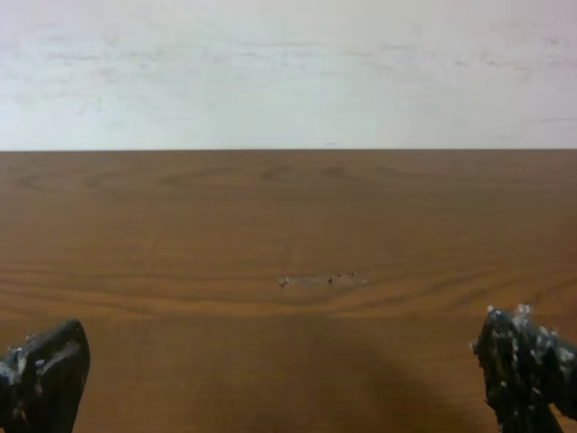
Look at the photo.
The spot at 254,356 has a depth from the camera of twenty-nine centimetres.
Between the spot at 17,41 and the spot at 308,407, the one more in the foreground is the spot at 308,407.
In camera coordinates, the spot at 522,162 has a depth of fifty-nine centimetres.
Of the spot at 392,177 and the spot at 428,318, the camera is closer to the spot at 428,318.
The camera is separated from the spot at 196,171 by fifty-five centimetres.
